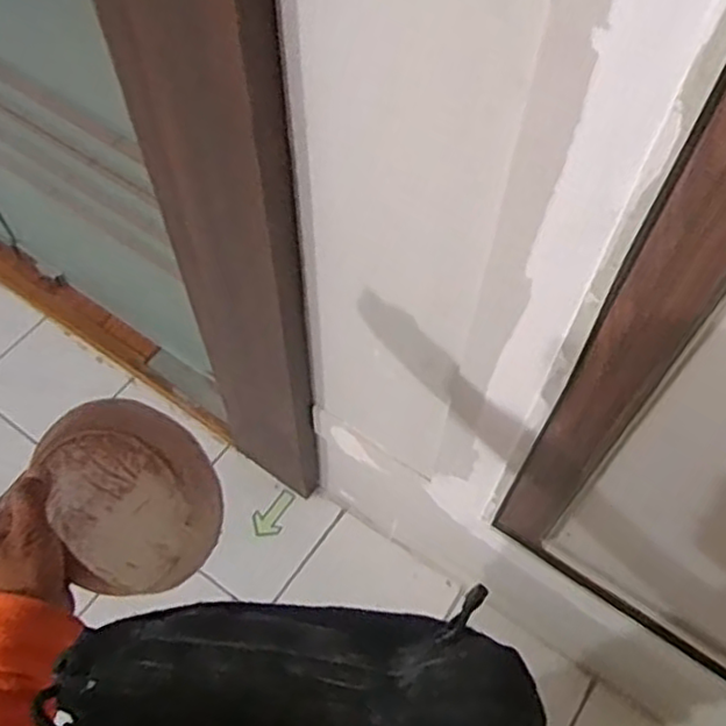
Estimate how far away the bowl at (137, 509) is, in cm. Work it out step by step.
Edges: (124, 398), (124, 596)
Actual size ≈ 17.9 cm
Apparent size = 596 - 398 = 198 px
Focal length ≈ 750 px
Distance from the camera = focal length · actual size / apparent size = 750 · 17.9 / 198 = 67.8 cm
